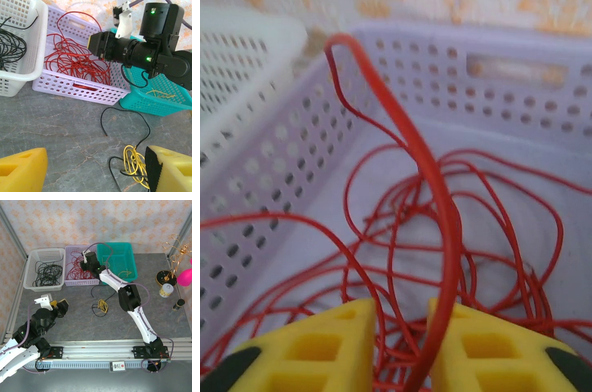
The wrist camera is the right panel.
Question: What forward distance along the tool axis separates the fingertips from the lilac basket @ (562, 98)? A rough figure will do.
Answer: Around 6 inches forward.

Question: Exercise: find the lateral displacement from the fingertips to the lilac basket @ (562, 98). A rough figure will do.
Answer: Estimate: 4 inches to the right.

